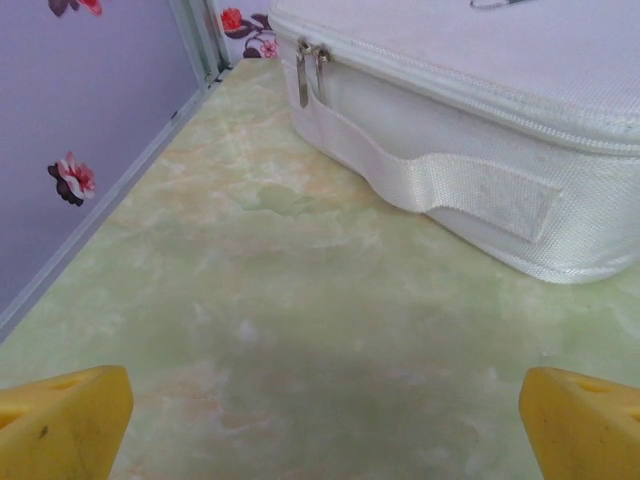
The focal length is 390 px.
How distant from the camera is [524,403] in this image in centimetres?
9.3

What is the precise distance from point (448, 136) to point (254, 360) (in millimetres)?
138

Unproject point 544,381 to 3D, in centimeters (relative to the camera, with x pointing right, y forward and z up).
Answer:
(4.9, 8.5, -3.1)

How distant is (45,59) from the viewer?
290 mm

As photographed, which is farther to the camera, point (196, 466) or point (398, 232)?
point (398, 232)

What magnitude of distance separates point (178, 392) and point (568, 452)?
15.6 centimetres

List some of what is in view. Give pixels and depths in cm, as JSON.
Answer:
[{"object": "white zip case", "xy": [480, 120], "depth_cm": 16.3}]

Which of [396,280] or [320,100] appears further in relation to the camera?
[320,100]

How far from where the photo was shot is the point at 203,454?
0.161 m

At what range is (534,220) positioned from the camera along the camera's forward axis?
17.9cm

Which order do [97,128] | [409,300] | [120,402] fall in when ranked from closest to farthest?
[120,402] → [409,300] → [97,128]

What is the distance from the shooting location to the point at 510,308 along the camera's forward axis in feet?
0.620

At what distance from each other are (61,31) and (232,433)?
321mm

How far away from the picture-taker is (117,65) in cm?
35.2

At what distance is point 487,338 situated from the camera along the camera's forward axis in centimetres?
18.0

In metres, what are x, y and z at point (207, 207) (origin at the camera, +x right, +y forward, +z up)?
(-0.076, 0.264, 0.022)

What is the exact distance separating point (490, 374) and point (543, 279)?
0.200 feet

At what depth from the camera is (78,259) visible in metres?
0.245
